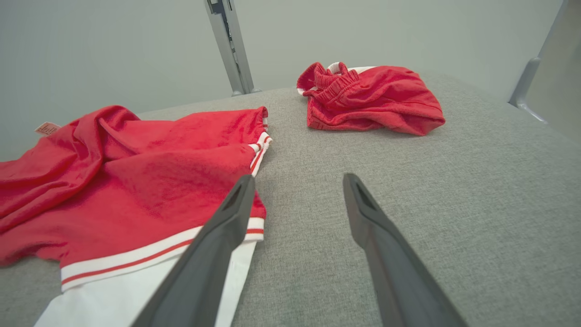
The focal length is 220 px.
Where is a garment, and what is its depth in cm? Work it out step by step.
Pixel: (364, 98)
Endpoints: (300, 94), (438, 102)
Apparent size = sqrt((438 - 300)^2 + (102 - 94)^2) = 138 px
Actual size ≈ 17.4 cm
Distance from the camera = focal length * actual size / apparent size = 220 * 17.4 / 138 = 27.7 cm
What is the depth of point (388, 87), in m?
0.251
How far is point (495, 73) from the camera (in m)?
0.752
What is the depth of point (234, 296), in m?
0.148
